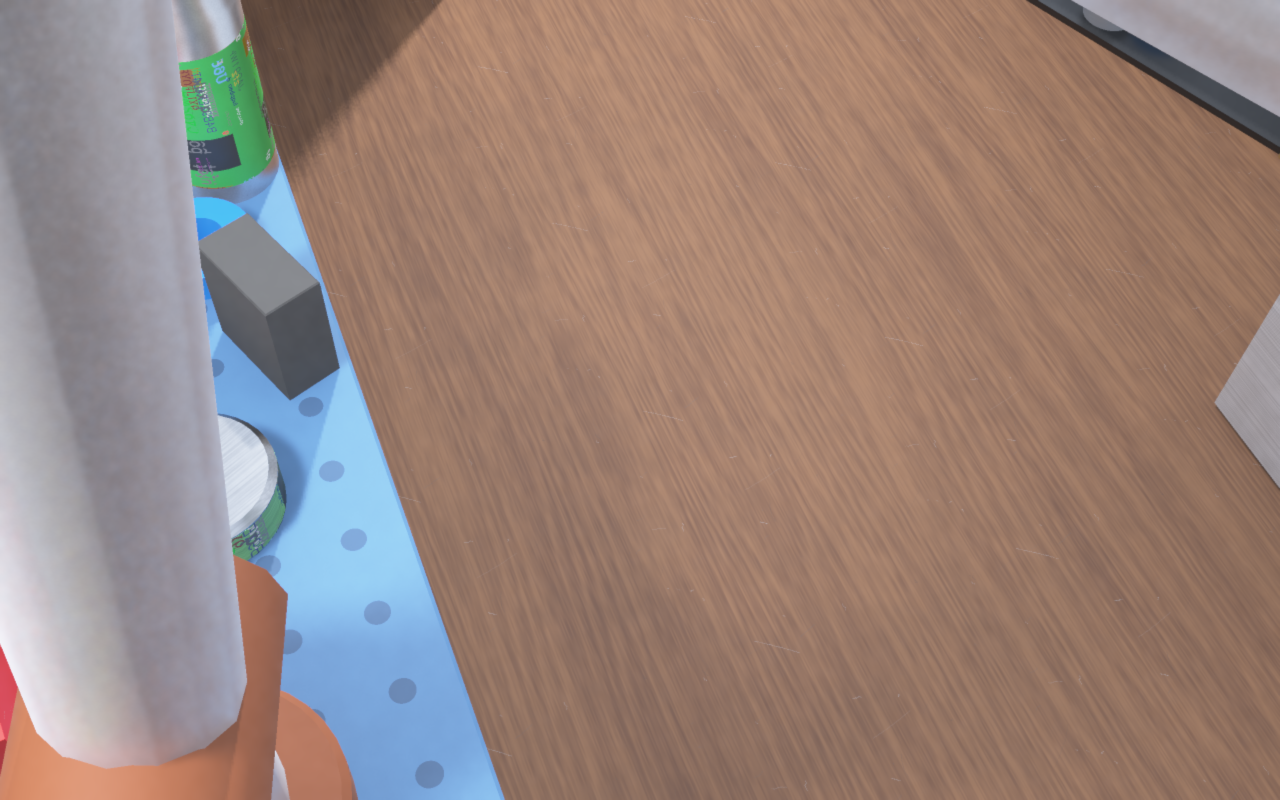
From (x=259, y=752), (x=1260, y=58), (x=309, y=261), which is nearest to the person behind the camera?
(x=1260, y=58)

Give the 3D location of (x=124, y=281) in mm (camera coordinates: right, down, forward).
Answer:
(-112, -26, 314)

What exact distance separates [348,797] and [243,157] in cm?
41.3

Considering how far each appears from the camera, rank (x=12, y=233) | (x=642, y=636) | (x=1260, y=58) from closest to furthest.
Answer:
(x=1260, y=58) → (x=12, y=233) → (x=642, y=636)

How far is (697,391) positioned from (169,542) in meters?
1.191

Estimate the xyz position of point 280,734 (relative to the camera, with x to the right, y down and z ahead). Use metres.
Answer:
(-0.165, 0.154, 0.662)

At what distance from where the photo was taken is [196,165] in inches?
34.30

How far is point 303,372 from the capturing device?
805 millimetres

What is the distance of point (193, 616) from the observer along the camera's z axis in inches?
17.53

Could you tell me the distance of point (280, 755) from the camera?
65.6 cm

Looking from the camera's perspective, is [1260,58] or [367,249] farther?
[367,249]

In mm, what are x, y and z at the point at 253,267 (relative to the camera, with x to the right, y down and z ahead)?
(-206, -71, 770)

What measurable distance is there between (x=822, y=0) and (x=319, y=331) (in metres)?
1.350

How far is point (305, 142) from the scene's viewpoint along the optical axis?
1782 millimetres

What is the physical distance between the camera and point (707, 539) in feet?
4.815

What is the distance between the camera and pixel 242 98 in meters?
0.848

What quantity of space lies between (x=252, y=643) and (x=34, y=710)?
0.088 metres

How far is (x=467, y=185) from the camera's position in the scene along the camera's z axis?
1.747 meters

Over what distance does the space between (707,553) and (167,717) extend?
1.004m

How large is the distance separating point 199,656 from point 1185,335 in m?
1.410

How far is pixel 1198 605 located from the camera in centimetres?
143.9

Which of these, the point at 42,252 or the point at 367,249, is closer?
the point at 42,252

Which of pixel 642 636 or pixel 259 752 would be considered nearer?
pixel 259 752
